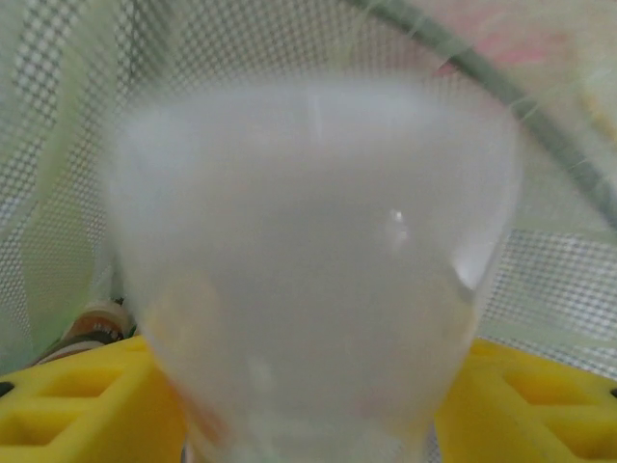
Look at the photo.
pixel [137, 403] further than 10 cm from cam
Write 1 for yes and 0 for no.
0
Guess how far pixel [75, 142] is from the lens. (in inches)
Depth: 4.7 in.
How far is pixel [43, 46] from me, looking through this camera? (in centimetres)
I'd say 9.1 cm.
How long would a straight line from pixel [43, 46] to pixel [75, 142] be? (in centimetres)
Straight line: 3.5 cm.
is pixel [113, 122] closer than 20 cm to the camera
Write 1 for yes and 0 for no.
1
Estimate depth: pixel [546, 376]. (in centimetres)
Somewhere near 6.9 cm.
